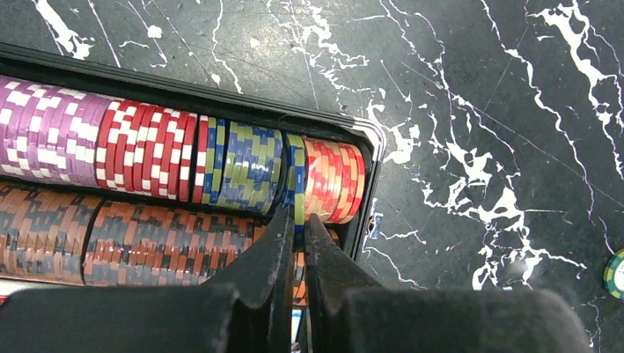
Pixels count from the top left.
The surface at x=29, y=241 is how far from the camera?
14.5 centimetres
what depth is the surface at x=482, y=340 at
3.1 centimetres
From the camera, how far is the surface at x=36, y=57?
14.4 centimetres
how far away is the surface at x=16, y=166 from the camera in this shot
14.2 centimetres
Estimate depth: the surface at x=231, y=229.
17.1 centimetres
